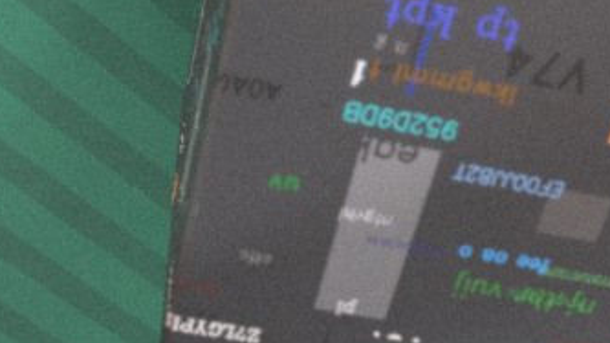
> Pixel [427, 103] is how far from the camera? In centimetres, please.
9.7
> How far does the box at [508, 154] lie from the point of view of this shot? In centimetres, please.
10.0
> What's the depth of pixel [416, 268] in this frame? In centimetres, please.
10.5
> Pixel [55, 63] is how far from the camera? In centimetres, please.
18.8
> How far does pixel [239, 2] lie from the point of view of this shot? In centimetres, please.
9.1
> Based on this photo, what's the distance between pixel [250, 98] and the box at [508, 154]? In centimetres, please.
3.0
